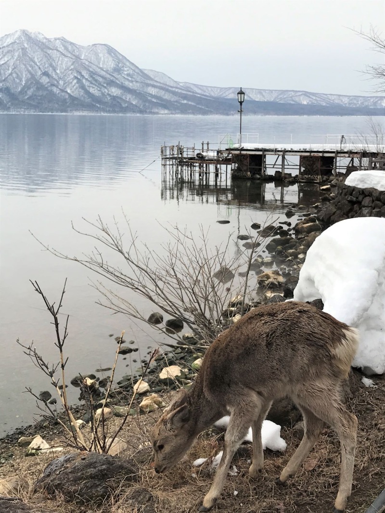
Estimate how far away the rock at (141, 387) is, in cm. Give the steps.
Endpoints: (133, 387), (149, 387)
Actual span ≈ 38.2 cm
Apparent span = 149 − 133 = 16 px
Focal length ≈ 510 px
Depth = focal length × actual span ÷ apparent span = 510 × 38.2 ÷ 16 = 1217.6 cm
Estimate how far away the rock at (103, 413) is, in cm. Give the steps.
Endpoints: (95, 413), (113, 413)
Actual span ≈ 37.5 cm
Apparent span = 113 − 95 = 18 px
Depth = focal length × actual span ÷ apparent span = 510 × 37.5 ÷ 18 = 1062.5 cm
